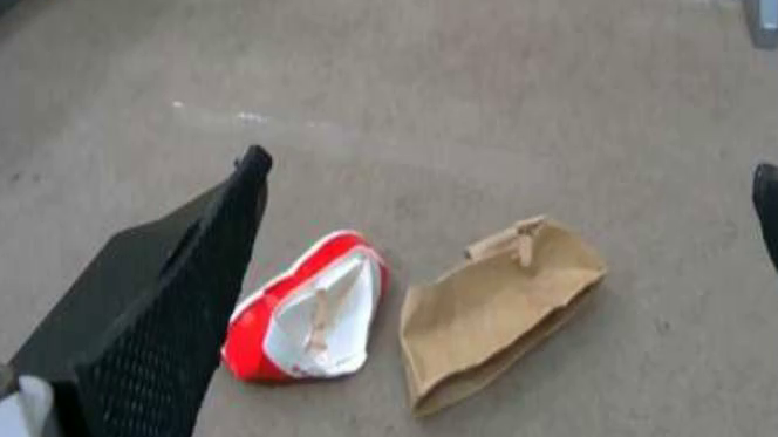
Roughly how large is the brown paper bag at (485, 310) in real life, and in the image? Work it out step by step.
Actual size ≈ 19.1 cm
Opposite edges: (404, 366), (584, 243)
Apparent size = √((584 − 404)² + (366 − 243)²) = 218 px
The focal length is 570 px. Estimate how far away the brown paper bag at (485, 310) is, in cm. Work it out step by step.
Depth = focal length × actual size ÷ apparent size = 570 × 19.1 ÷ 218 = 49.9 cm
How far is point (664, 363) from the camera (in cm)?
52.4
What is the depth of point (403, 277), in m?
0.589
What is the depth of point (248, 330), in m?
0.502
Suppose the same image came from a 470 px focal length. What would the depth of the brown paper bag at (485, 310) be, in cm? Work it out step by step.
Depth = focal length × actual size ÷ apparent size = 470 × 19.1 ÷ 218 = 41.2 cm
